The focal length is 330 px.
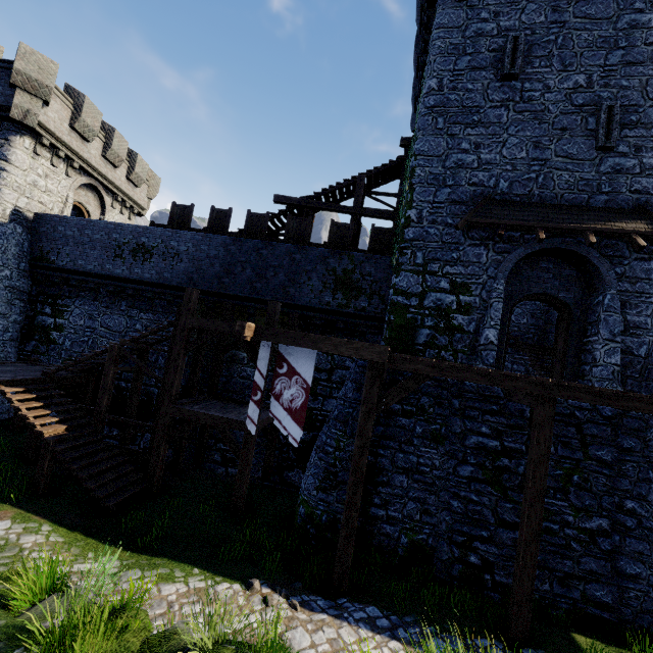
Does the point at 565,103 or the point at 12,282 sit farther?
the point at 12,282

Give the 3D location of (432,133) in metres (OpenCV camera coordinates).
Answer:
(3.77, -6.90, 11.65)

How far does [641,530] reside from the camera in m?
8.49

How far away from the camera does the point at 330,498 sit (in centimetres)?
957

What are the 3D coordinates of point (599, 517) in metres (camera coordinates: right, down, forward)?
(7.33, 5.14, 8.77)

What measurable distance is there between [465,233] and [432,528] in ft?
30.2

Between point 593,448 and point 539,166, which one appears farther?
point 539,166

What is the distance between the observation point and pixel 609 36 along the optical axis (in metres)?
10.7

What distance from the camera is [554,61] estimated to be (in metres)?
11.0

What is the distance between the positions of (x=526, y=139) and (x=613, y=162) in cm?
267

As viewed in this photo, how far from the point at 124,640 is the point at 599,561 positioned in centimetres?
1081

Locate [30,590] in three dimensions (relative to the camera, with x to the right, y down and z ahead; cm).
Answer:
(-515, 458, 567)

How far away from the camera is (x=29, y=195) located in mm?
15734

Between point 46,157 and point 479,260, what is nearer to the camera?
point 479,260

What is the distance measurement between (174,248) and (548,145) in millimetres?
15040

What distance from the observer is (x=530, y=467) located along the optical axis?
748 cm

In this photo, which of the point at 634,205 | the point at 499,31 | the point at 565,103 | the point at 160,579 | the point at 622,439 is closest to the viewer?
the point at 160,579

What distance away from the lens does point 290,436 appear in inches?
352

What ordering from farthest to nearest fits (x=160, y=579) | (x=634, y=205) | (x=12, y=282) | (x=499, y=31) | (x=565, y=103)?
(x=12, y=282)
(x=499, y=31)
(x=565, y=103)
(x=634, y=205)
(x=160, y=579)

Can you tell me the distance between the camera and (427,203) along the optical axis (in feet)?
37.4

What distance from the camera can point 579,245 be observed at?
10164 mm

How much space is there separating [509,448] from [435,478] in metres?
2.32

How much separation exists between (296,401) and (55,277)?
48.1 ft
